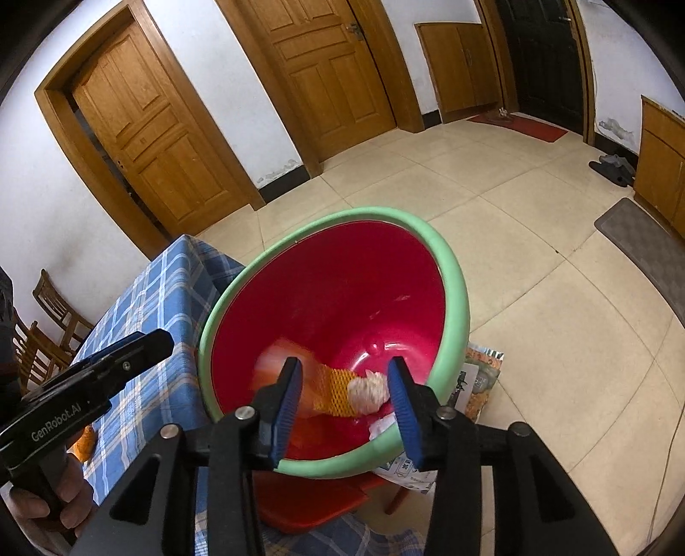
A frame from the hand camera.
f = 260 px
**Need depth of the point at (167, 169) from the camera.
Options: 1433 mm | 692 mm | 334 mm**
1433 mm

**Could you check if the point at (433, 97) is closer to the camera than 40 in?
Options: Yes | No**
No

